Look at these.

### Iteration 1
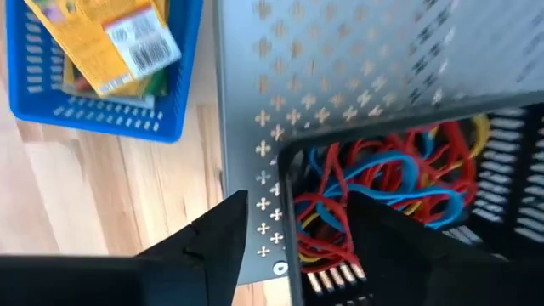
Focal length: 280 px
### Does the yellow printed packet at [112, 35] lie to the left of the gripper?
Yes.

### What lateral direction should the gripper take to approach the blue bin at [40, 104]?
left


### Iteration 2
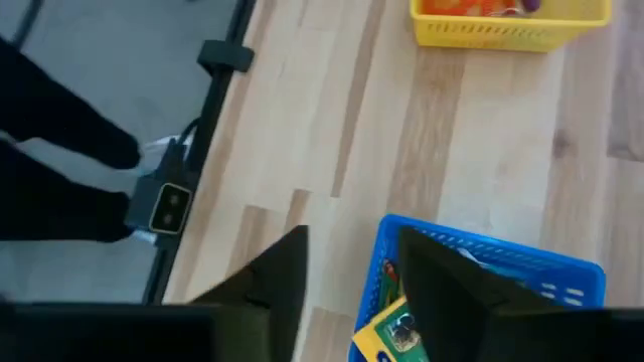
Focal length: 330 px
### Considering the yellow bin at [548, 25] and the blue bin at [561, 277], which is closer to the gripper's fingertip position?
blue bin

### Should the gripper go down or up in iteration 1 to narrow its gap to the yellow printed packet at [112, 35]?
up

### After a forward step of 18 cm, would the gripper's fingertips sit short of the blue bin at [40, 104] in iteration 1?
No.

